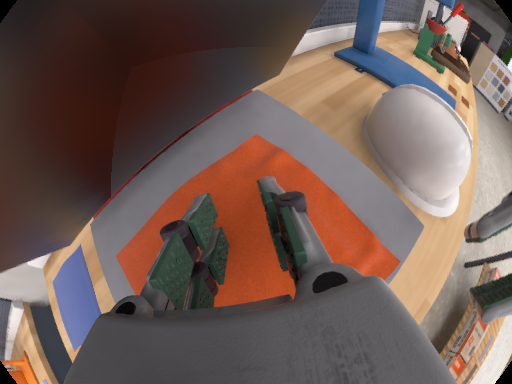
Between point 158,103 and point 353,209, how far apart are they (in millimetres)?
189

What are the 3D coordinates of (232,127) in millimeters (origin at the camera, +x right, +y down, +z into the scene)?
(-30, -83, 228)

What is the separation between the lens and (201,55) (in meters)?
0.08

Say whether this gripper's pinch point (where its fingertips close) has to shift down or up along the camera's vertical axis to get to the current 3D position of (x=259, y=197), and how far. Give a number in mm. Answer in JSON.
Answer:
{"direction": "up", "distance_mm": 19}

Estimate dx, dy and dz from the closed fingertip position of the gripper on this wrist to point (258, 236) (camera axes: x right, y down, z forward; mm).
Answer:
(12, 17, 41)

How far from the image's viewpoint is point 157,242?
0.18m

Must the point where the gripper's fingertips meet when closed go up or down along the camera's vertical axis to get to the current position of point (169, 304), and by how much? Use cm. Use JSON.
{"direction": "down", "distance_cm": 1.6}

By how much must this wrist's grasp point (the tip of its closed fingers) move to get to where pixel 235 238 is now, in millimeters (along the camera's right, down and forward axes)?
(-10, 20, 43)

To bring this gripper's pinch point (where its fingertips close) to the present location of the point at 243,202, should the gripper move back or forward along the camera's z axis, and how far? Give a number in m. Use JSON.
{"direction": "forward", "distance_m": 0.057}

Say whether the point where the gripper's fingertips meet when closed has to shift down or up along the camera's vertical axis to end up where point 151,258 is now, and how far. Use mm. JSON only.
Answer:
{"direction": "down", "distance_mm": 48}

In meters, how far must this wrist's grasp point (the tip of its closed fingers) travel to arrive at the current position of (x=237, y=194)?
0.07

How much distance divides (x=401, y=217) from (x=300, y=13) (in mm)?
210

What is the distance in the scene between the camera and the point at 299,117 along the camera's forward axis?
222 mm

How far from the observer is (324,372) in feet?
0.05

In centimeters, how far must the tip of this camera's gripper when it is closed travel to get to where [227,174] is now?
8.6

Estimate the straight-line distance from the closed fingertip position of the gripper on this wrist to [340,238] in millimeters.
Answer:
93

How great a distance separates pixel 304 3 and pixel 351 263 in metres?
0.21

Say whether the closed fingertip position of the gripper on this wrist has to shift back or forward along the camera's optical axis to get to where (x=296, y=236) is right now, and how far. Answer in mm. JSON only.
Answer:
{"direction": "back", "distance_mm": 69}

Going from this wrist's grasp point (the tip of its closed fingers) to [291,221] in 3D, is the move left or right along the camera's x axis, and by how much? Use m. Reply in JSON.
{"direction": "right", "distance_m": 0.023}

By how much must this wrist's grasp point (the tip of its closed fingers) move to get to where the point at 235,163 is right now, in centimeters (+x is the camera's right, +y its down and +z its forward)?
(-1.3, -5.6, 7.6)
